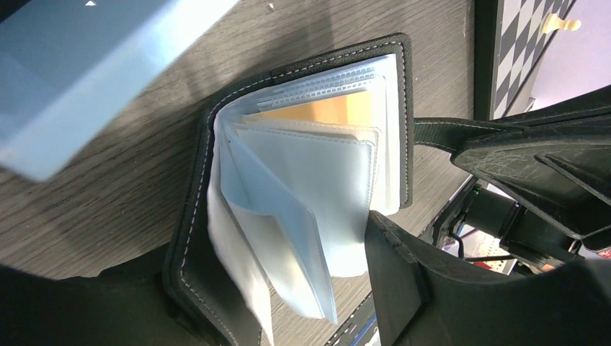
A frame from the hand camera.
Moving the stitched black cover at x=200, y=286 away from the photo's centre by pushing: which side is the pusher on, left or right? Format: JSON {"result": "right"}
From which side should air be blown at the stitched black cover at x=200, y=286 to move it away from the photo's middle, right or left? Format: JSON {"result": "right"}
